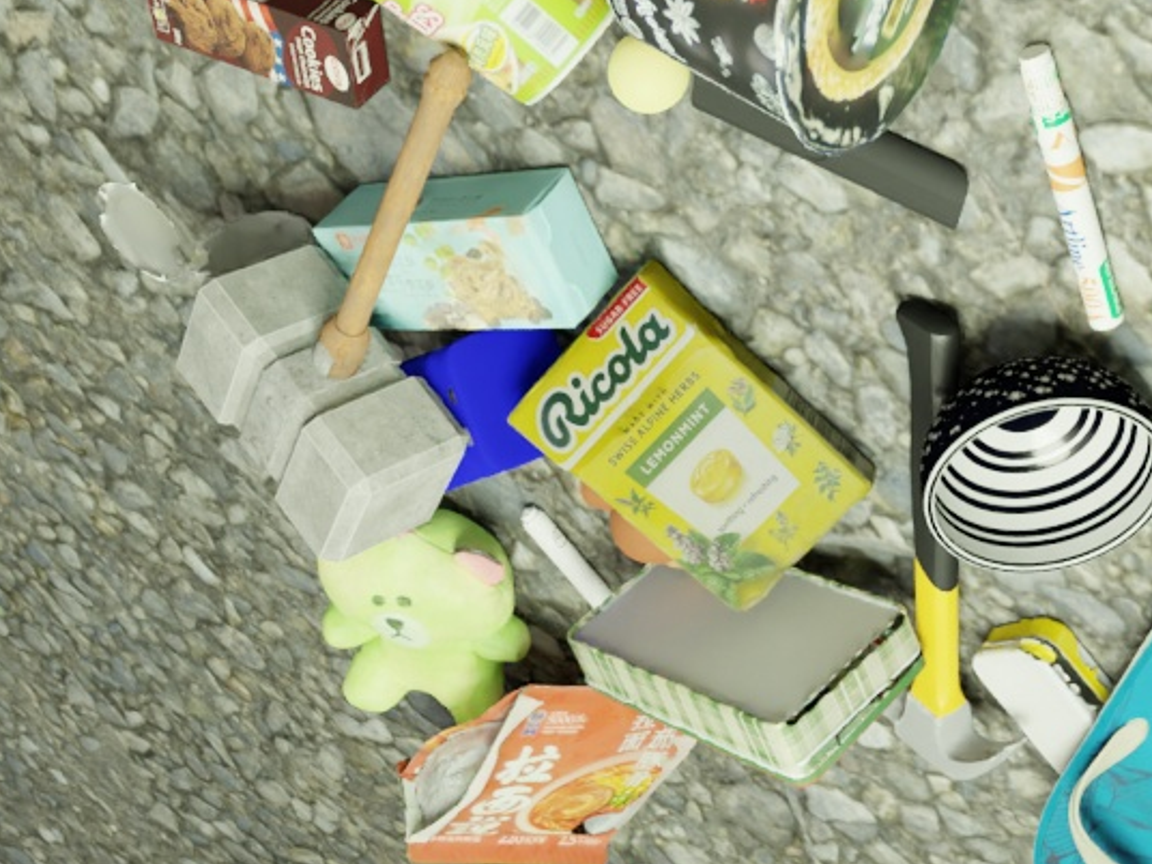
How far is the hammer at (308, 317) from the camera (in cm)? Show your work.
Opposite edges: (434, 59), (424, 521)
Real size across the view: about 24.3 cm
Apparent size = sqrt((434 - 424)^2 + (521 - 59)^2) = 462 px
Focal length: about 1970 px
Depth = focal length * real size / apparent size = 1970 * 24.3 / 462 = 103.6 cm
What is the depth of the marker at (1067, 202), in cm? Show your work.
Opposite edges: (1033, 42), (1108, 332)
Real size across the view: about 13.6 cm
Apparent size = sqrt((1108 - 1033)^2 + (332 - 42)^2) = 300 px
Depth = focal length * real size / apparent size = 1970 * 13.6 / 300 = 89.3 cm
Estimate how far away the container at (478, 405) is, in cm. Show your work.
Opposite edges: (426, 385), (563, 333)
Real size across the view: about 8.7 cm
Apparent size = sqrt((563 - 426)^2 + (385 - 333)^2) = 147 px
Depth = focal length * real size / apparent size = 1970 * 8.7 / 147 = 116.6 cm
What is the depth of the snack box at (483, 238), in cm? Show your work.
Opposite edges: (334, 263), (603, 240)
Real size across the view: about 15.4 cm
Apparent size = sqrt((603 - 334)^2 + (263 - 240)^2) = 270 px
Depth = focal length * real size / apparent size = 1970 * 15.4 / 270 = 112.4 cm
